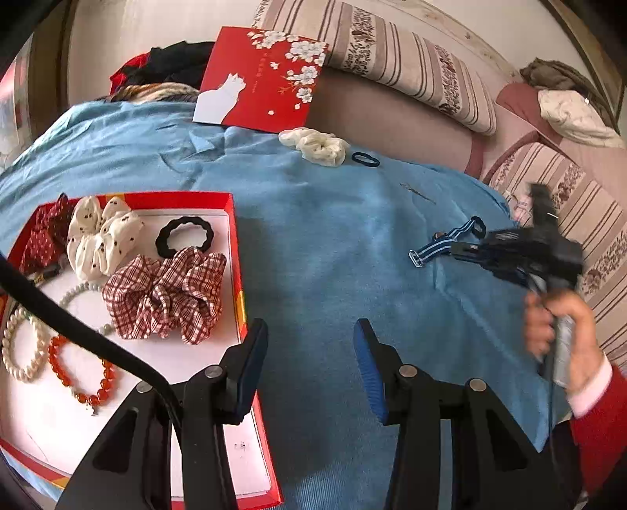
[request] depth from camera for point (308, 228)
(in centimeters) Format: JSON
[reply] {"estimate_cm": 26.7}
[request] For point (247, 108) and point (360, 241), which is farther from the camera? Format: JSON
[reply] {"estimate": "point (247, 108)"}
[request] In three-dimensional space, how far apart are point (357, 246) and point (247, 108), in centimeters? Format: JSON
[reply] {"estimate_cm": 36.1}
[request] I need to know which is nearer the camera, point (360, 119) or point (113, 271). Format: JSON
[reply] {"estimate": "point (113, 271)"}
[request] Let me check the distance from point (360, 241) to point (490, 170). (in centimeters) Format: JSON
[reply] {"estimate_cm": 72.1}
